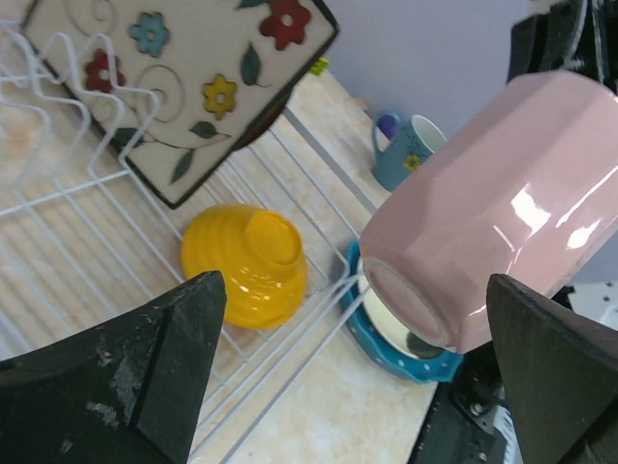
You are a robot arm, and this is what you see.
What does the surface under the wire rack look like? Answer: A light beige, mottled countertop
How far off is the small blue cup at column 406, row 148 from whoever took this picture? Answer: 642 millimetres.
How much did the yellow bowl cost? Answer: I can't tell the bowl's price from a photo.
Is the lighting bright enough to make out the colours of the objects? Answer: Yes, it's well lit
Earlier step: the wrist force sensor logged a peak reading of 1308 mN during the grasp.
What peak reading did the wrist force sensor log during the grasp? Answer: 1308 mN
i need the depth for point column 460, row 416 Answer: 522 millimetres.
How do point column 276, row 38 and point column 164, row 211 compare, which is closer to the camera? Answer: Point column 276, row 38.
